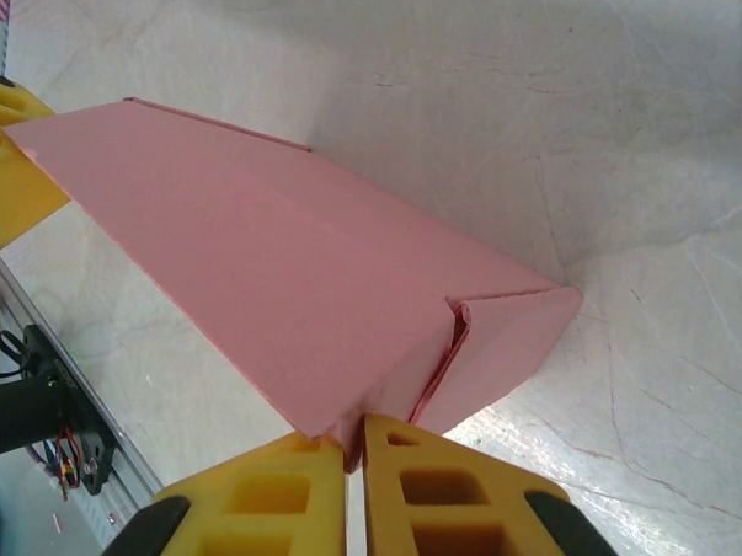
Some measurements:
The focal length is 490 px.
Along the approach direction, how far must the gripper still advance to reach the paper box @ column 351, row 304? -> 1.9 cm.
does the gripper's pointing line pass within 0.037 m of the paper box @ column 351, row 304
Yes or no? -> Yes.
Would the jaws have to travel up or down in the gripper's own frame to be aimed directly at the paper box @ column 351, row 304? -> Up.
